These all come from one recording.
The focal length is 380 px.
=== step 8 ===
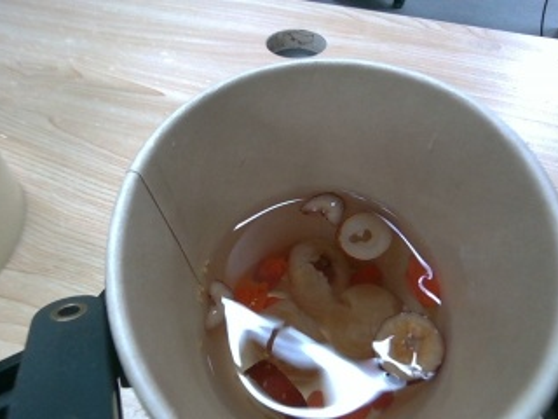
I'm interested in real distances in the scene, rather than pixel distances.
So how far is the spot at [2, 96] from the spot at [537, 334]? about 32.9 centimeters
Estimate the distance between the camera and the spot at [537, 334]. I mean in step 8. about 6.2 centimeters
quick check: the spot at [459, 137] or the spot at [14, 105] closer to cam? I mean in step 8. the spot at [459, 137]
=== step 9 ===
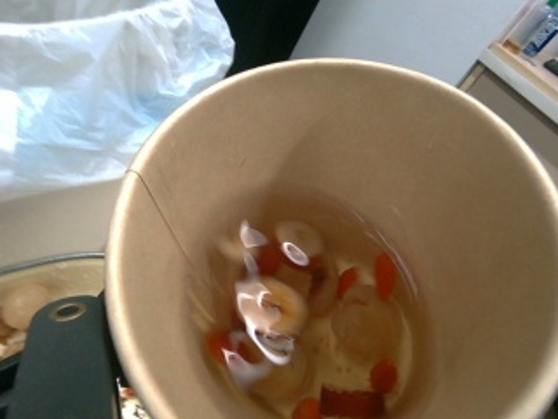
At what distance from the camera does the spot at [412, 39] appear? about 135.7 centimeters
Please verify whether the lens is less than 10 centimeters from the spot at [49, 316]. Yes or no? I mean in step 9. yes
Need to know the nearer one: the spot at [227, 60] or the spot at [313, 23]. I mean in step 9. the spot at [227, 60]
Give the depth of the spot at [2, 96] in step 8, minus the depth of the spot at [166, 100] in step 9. 5.2 centimeters
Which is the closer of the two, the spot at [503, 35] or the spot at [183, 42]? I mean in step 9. the spot at [183, 42]
